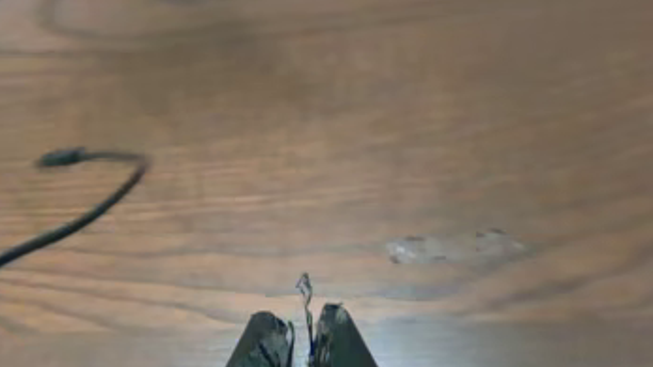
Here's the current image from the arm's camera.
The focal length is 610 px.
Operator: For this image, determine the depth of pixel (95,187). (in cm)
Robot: About 44.8 cm.
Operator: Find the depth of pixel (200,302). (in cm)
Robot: About 42.4 cm.
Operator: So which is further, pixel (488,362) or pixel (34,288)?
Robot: Pixel (34,288).
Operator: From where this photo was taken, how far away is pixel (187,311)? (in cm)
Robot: About 42.6 cm.
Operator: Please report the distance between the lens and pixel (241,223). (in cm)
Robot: About 41.9 cm.
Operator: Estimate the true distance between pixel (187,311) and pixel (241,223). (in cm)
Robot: About 7.4 cm.
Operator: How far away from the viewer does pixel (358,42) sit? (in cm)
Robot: About 40.4 cm.
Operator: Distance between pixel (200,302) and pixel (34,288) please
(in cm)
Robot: About 13.9 cm.
